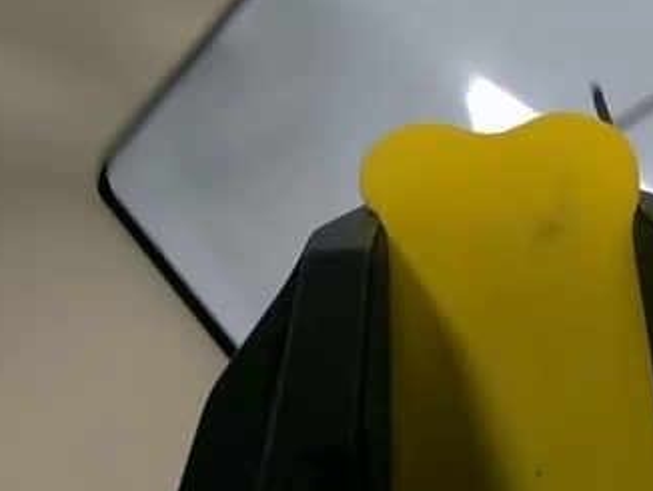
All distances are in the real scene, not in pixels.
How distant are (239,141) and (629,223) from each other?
17.1 cm

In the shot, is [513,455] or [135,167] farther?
[135,167]

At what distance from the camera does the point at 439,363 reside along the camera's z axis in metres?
0.088

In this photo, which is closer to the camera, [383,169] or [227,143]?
[383,169]

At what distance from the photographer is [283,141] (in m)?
0.236

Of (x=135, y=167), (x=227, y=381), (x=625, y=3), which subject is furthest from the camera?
(x=135, y=167)

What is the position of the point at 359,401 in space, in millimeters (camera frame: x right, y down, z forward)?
(3, 12, 65)

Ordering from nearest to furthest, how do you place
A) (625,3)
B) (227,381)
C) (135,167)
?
(227,381), (625,3), (135,167)

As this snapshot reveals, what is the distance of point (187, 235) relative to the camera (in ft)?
0.799

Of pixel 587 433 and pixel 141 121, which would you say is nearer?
pixel 587 433

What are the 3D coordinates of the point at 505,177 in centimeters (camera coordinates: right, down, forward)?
(2.1, -0.8, 9.3)

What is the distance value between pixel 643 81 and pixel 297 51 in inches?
4.26

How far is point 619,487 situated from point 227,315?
157 millimetres

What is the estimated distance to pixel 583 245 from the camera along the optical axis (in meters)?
0.088

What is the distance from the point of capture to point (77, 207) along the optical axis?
0.276 m

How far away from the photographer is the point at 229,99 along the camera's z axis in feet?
0.831

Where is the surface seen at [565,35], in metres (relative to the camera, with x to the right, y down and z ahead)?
(0.063, -0.055, 0.198)

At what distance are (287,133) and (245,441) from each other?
17.7 cm

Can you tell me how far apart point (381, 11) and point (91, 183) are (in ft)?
0.393

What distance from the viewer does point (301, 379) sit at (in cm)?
6.7

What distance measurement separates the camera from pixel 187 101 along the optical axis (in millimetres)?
263

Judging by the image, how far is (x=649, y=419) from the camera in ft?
0.267

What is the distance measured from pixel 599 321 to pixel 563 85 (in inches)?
4.83
